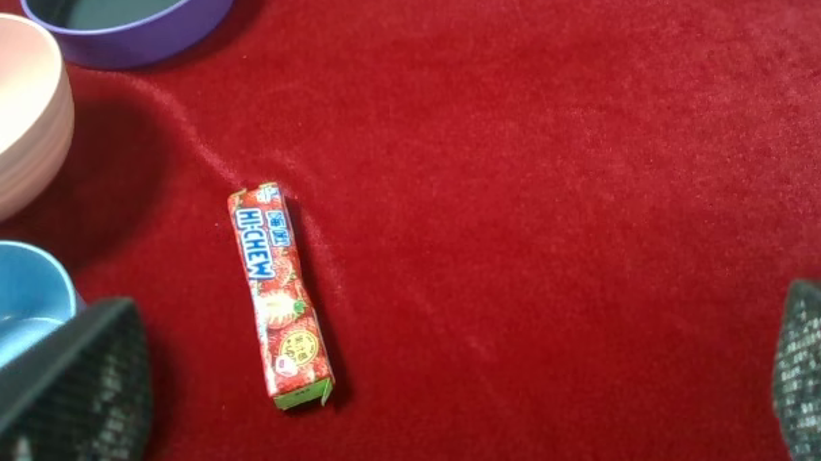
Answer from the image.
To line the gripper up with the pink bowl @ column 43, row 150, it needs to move 209 millimetres left.
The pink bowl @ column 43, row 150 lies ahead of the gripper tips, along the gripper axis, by 328 millimetres.
